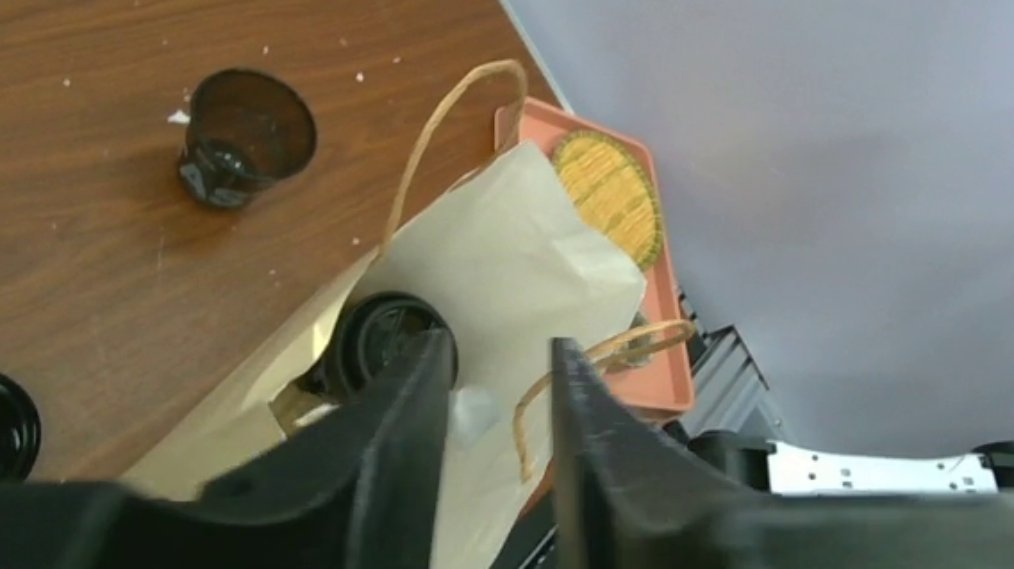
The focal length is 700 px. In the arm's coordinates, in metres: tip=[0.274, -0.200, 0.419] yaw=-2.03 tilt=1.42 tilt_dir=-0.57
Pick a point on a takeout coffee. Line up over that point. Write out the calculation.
Takeout coffee: pixel (382, 339)
Spot straight below the gripper: (113, 539)
Gap right in the image ≈ 0.105 m
Gap up in the image ≈ 0.118 m
Image right, in the arm's axes = (cos(yaw), sin(yaw)) = (cos(-2.03), sin(-2.03)) = (-0.443, -0.896)
Image up, in the arm's axes = (-sin(yaw), cos(yaw)) = (0.896, -0.443)
Move = gap right · image right + gap up · image up = 0.105 · (-0.443, -0.896) + 0.118 · (0.896, -0.443) = (0.059, -0.146) m
Target = tip + move = (0.274, -0.200) + (0.059, -0.146) = (0.333, -0.346) m
Distance to move = √(0.059² + (-0.146)²) = 0.157 m
Lined up before moving (within 0.02 m)? 0.157 ≥ 0.02, so no
